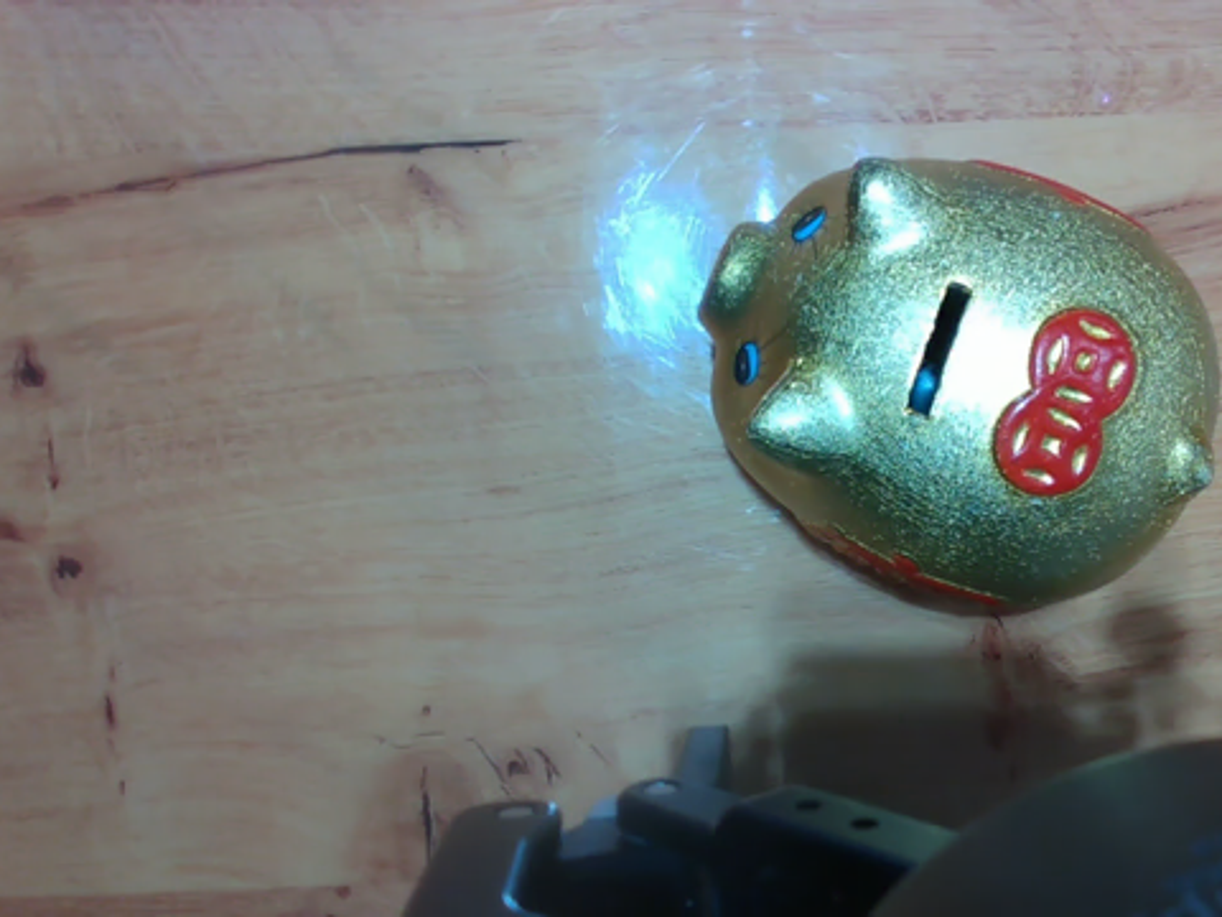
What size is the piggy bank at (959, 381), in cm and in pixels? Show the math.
Physical size ≈ 14.8 cm
Edges: (714, 361), (1214, 402)
Apparent size = √((1214 - 714)² + (402 - 361)²) = 502 px
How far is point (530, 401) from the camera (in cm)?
42.7
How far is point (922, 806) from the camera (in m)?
0.431
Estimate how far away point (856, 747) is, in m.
0.431
